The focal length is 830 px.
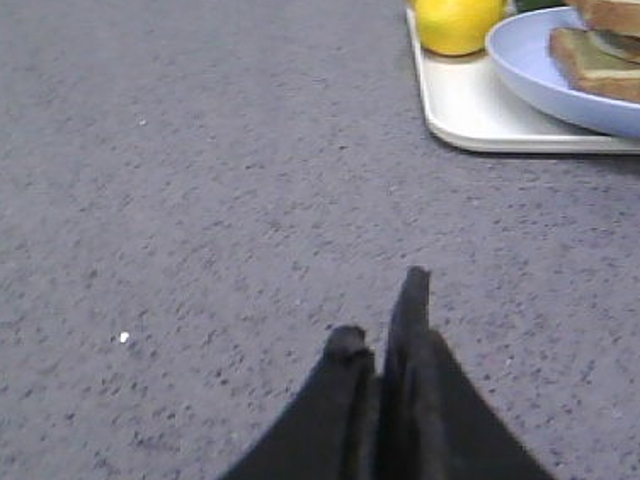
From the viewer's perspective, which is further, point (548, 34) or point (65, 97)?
point (548, 34)

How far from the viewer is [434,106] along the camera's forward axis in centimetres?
52.0

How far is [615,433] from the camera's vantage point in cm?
29.8

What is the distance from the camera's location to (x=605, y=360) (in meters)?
0.329

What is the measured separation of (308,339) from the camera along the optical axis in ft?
1.129

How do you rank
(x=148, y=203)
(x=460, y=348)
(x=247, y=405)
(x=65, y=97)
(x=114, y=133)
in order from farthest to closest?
(x=65, y=97) > (x=114, y=133) > (x=148, y=203) > (x=460, y=348) > (x=247, y=405)

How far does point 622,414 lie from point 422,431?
24.1 centimetres

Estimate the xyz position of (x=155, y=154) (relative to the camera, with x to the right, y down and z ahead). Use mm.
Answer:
(-92, -49, 478)

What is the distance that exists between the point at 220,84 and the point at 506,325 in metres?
0.292

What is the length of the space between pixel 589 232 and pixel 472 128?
0.385 feet

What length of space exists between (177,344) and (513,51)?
33.3 centimetres

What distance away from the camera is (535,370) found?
1.068 ft

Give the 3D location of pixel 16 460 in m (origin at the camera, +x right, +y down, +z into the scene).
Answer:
(-0.102, 0.074, 0.298)

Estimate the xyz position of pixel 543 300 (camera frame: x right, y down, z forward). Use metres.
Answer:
(0.098, 0.027, 0.362)

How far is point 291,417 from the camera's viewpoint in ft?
0.314

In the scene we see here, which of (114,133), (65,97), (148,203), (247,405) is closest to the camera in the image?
(247,405)

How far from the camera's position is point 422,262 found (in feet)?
1.267

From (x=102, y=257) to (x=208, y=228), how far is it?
0.050 metres

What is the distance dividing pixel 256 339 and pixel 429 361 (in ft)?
0.798

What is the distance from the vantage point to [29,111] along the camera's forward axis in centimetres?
52.3

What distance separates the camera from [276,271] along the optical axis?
38.3 cm

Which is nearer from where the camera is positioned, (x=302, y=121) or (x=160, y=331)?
(x=160, y=331)

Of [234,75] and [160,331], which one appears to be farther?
[234,75]
